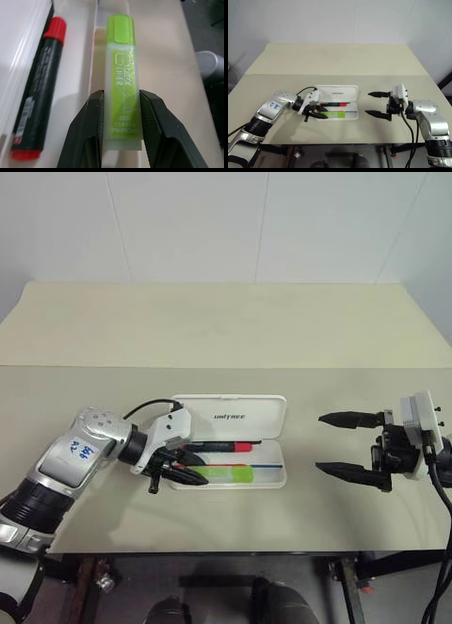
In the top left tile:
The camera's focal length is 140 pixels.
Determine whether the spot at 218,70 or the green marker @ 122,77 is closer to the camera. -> The green marker @ 122,77.
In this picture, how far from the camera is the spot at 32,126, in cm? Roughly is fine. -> Approx. 10cm.
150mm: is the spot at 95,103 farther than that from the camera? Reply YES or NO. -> NO.
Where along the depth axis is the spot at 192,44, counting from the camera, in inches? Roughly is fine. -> Approx. 7in.
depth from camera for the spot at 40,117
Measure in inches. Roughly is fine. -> Approx. 4in.
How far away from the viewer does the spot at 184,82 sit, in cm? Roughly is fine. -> Approx. 16cm.
